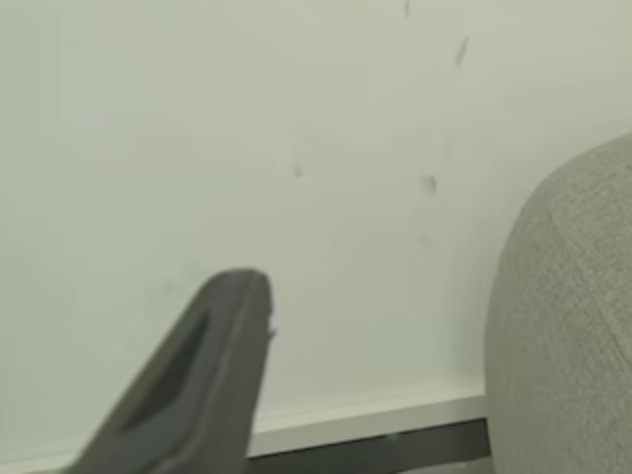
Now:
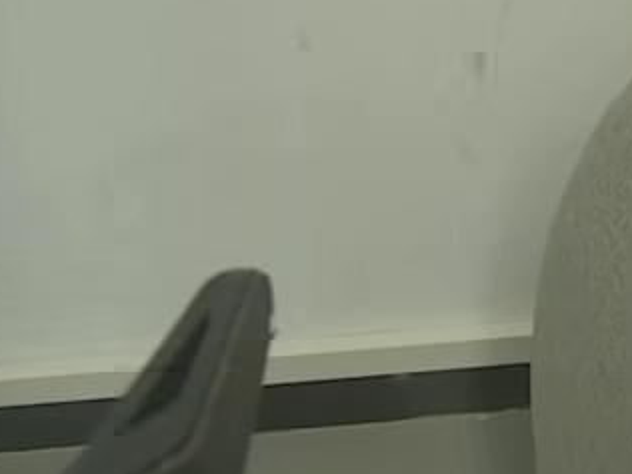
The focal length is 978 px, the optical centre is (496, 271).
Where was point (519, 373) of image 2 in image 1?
[479, 427]
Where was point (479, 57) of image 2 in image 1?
[430, 181]
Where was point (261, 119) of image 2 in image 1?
[269, 243]
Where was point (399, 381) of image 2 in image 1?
[393, 441]
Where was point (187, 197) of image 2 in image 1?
hidden
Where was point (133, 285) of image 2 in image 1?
hidden
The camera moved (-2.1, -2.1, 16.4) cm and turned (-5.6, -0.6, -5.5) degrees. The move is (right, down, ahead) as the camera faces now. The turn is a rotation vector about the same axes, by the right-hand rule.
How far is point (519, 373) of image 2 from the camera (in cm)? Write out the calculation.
Same point in image 1: (479, 427)
Lens distortion: small
Without the rotation = (479, 427) rotated by (5.6, 0.6, 5.5) degrees = (479, 328)
Disparity in y = 328 - 373 = -45 px
Pixels from centre = 328 - 271 = 57 px
Depth = (focal length · move down - pixels from centre · move ahead) / disparity = (978 · (-2.1) - 57 · 16.4) / (-45) = (-2053.8 - 934.8) / (-45) = -2988.6 / (-45) = 66.4 cm
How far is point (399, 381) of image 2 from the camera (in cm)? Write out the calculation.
Same point in image 1: (393, 441)
Lens distortion: small
Without the rotation = (393, 441) rotated by (5.6, 0.6, 5.5) degrees = (393, 334)
Disparity in y = 334 - 381 = -47 px
Pixels from centre = 334 - 271 = 63 px
Depth = (focal length · move down - pixels from centre · move ahead) / disparity = (978 · (-2.1) - 63 · 16.4) / (-47) = (-2053.8 - 1033.2) / (-47) = -3087 / (-47) = 65.7 cm
